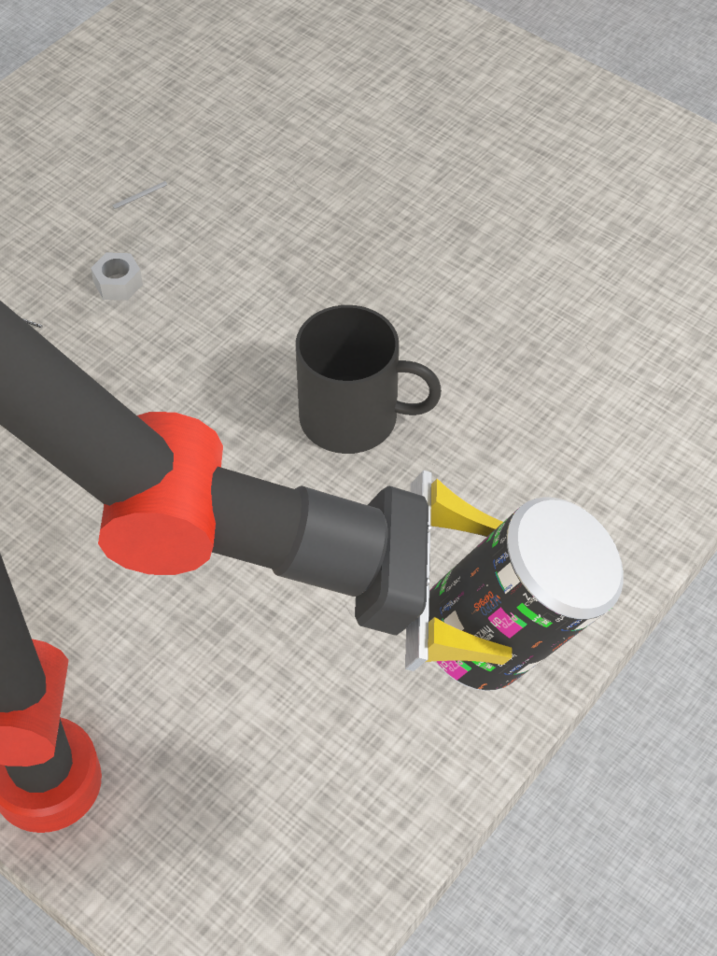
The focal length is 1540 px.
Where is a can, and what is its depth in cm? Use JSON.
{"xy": [528, 588], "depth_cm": 82.0}
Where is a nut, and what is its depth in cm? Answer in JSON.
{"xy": [118, 285], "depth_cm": 136.7}
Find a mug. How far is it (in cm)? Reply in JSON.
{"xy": [353, 357], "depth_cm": 130.5}
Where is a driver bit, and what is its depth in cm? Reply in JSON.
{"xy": [139, 195], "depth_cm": 145.5}
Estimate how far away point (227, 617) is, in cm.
119.1
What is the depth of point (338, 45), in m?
1.59
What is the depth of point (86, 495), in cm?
125.8
